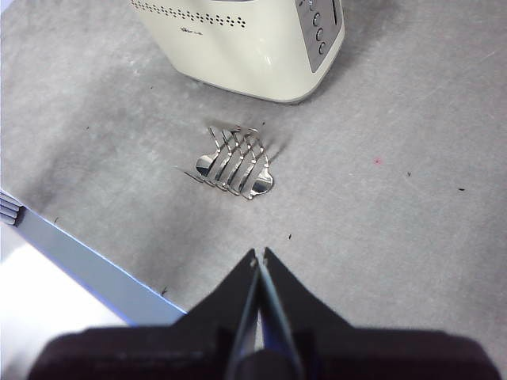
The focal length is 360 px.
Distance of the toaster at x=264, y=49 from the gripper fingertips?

approx. 31.5cm

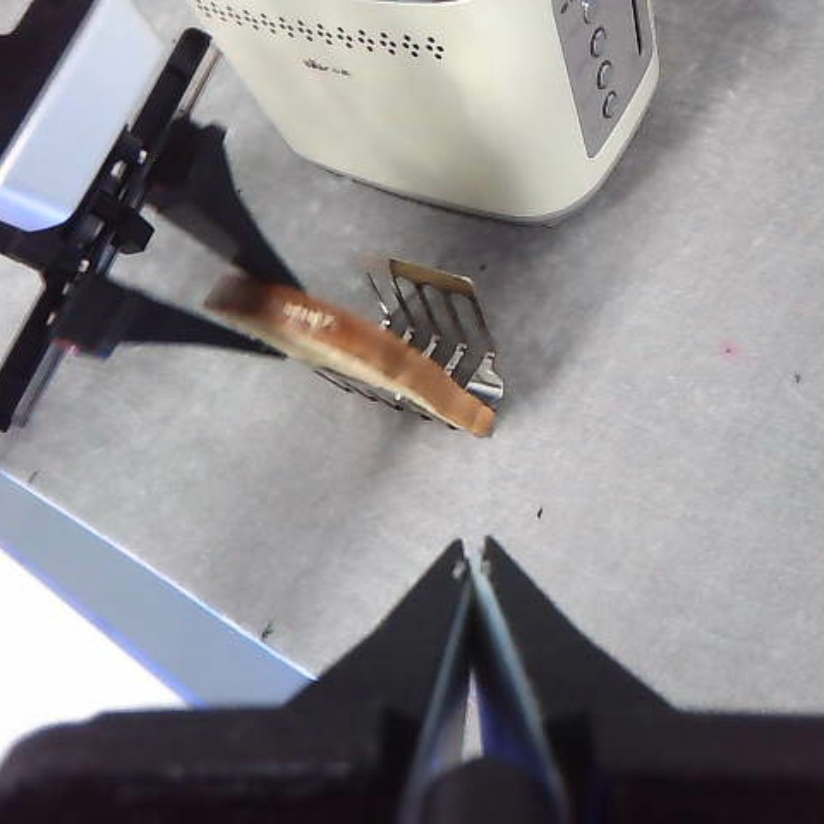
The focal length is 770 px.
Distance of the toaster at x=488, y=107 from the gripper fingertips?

approx. 31.4cm

